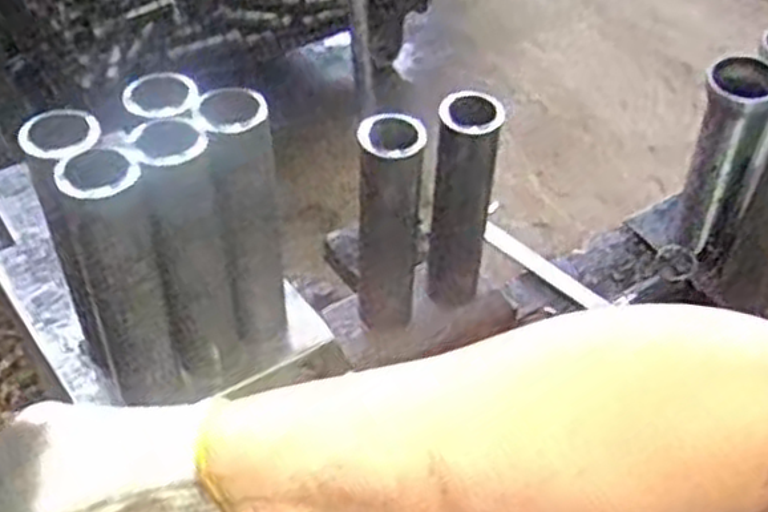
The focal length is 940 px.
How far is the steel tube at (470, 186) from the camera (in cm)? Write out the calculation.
Edge pixels: (473, 91), (456, 307)
Actual size: about 16.8 cm
Apparent size = sqrt((473 - 456)^2 + (307 - 91)^2) = 217 px
Distance from the camera = focal length * actual size / apparent size = 940 * 16.8 / 217 = 72.8 cm
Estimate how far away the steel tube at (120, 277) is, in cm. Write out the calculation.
Edge pixels: (92, 147), (147, 404)
Actual size: about 16.5 cm
Apparent size = sqrt((147 - 92)^2 + (404 - 147)^2) = 263 px
Distance from the camera = focal length * actual size / apparent size = 940 * 16.5 / 263 = 59.0 cm
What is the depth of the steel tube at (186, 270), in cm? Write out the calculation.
Edge pixels: (165, 118), (217, 390)
Actual size: about 18.3 cm
Apparent size = sqrt((217 - 165)^2 + (390 - 118)^2) = 277 px
Distance from the camera = focal length * actual size / apparent size = 940 * 18.3 / 277 = 62.1 cm
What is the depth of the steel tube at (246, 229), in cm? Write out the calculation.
Edge pixels: (219, 88), (274, 361)
Actual size: about 19.0 cm
Apparent size = sqrt((274 - 219)^2 + (361 - 88)^2) = 278 px
Distance from the camera = focal length * actual size / apparent size = 940 * 19.0 / 278 = 64.2 cm
